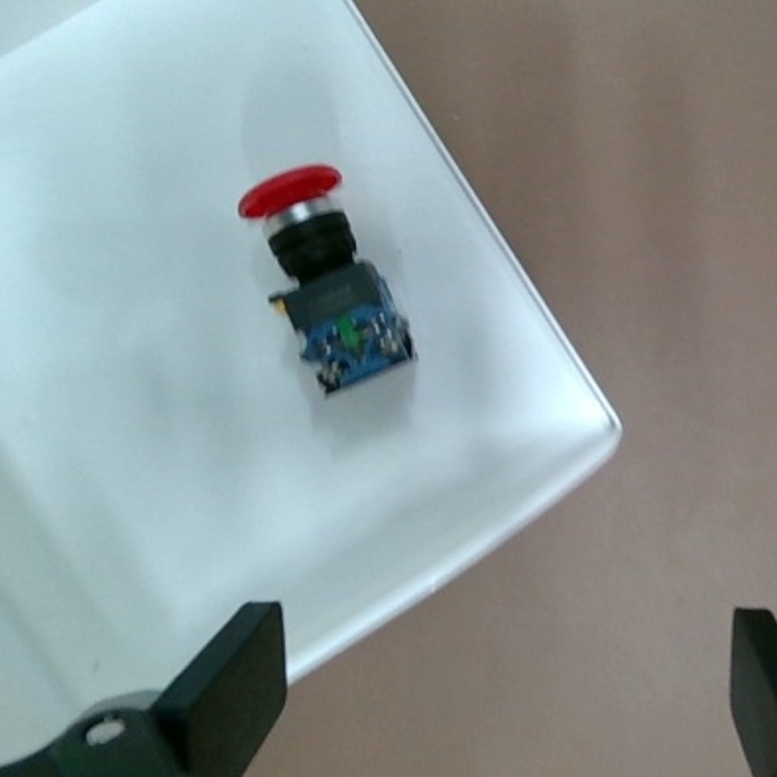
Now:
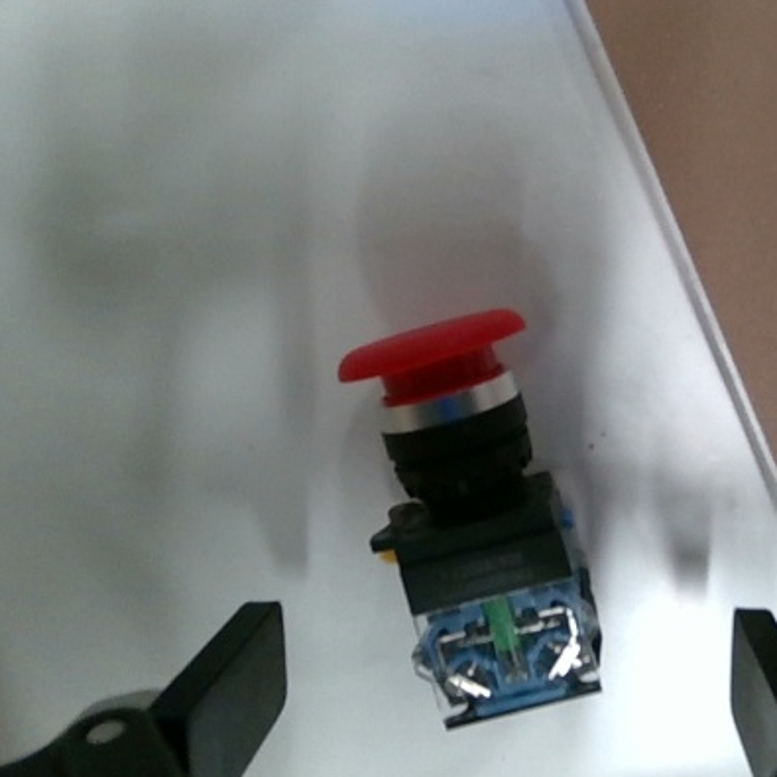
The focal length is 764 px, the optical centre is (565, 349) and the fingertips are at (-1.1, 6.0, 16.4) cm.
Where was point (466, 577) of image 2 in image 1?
[321, 304]
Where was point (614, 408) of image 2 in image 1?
[411, 225]
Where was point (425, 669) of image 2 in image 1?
[308, 364]
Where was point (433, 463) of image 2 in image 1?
[294, 244]
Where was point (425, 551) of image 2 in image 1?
[297, 295]
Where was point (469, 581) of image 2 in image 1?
[322, 306]
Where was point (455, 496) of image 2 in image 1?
[309, 262]
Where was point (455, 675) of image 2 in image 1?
[325, 367]
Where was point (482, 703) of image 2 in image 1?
[342, 378]
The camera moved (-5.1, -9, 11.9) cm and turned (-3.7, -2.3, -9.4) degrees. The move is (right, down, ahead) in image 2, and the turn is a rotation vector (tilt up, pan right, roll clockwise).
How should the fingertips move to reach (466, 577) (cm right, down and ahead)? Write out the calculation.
In image 1: (321, 304)
Lens distortion: small
Without the rotation = (321, 304) rotated by (3.7, 2.3, 9.4) degrees = (367, 219)
Parallax in y = 219 - 577 = -358 px
Pixels from centre = 219 - 349 = -130 px
Depth = (focal length × move down - pixels from centre × move ahead) / parallax = (764 × (-9) - (-130) × 11.9) / (-358) = (-6876 - (-1547)) / (-358) = -5329 / (-358) = 14.9 cm
Right of the camera = (x - centre x) × depth / focal length = (466 - 565) × 14.9 / 764 = -1.9 cm
Down from the camera = (y - centre y) × depth / focal length = (577 - 349) × 14.9 / 764 = 4.4 cm
Offset = (right, down, depth) - fingertips = (-1.9, 4.4, 14.9) - (-1.1, 6.0, 16.4) = (-0.8, -1.6, -1.5) cm
Is that point where the fingertips would close? maybe
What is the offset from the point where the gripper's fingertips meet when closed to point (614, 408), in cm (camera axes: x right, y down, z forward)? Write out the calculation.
In image 1: (411, 225)
Lens distortion: small
Without the rotation = (411, 225) rotated by (3.7, 2.3, 9.4) degrees = (467, 154)
Parallax in y = 154 - 408 = -254 px
Pixels from centre = 154 - 349 = -195 px
Depth = (focal length × move down - pixels from centre × move ahead) / parallax = (764 × (-9) - (-195) × 11.9) / (-254) = (-6876 - (-2320.5)) / (-254) = -4555.5 / (-254) = 17.9 cm
Right of the camera = (x - centre x) × depth / focal length = (614 - 565) × 17.9 / 764 = 1.1 cm
Down from the camera = (y - centre y) × depth / focal length = (408 - 349) × 17.9 / 764 = 1.4 cm
Offset = (right, down, depth) - fingertips = (1.1, 1.4, 17.9) - (-1.1, 6.0, 16.4) = (2.2, -4.6, 1.5) cm
Is that point where the fingertips would close? no
